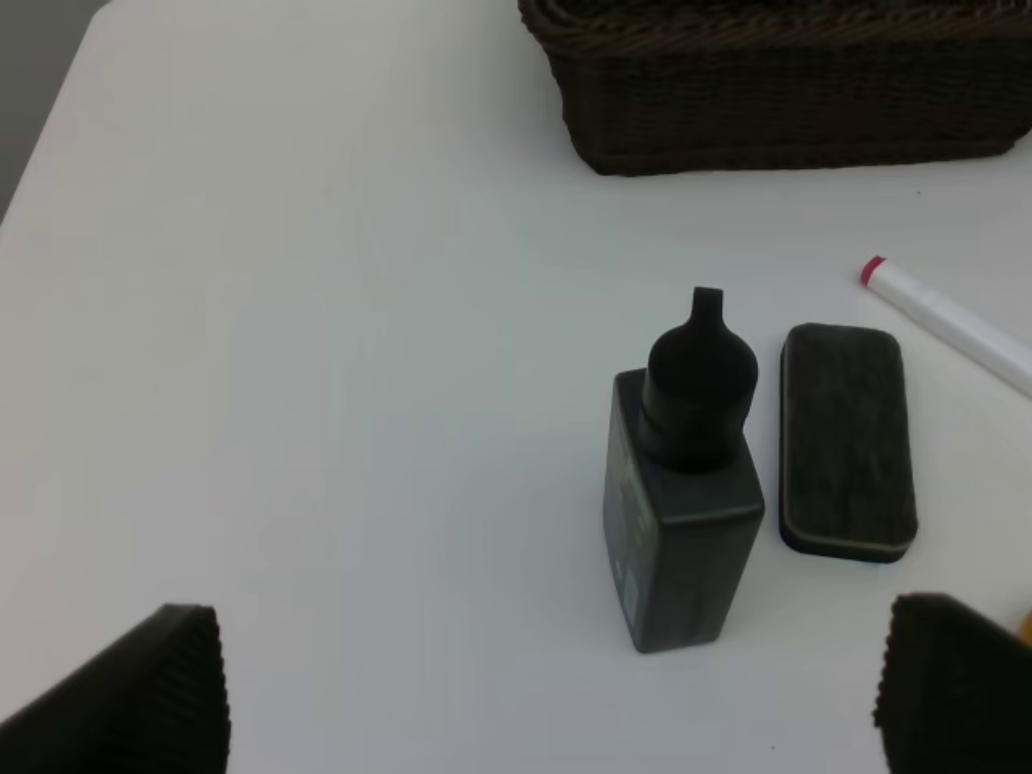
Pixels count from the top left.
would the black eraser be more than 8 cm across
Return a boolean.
False
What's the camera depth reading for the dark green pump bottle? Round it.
30 cm
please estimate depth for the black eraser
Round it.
41 cm
